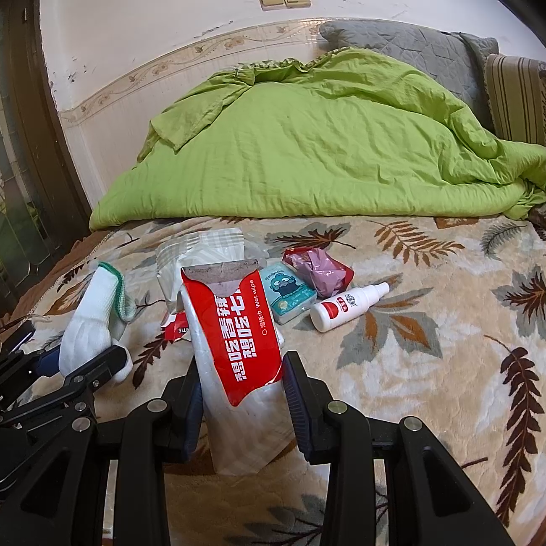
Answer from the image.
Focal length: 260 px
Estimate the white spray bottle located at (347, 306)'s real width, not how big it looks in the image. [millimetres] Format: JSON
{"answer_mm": 29}
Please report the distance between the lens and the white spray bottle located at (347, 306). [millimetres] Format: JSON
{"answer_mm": 241}
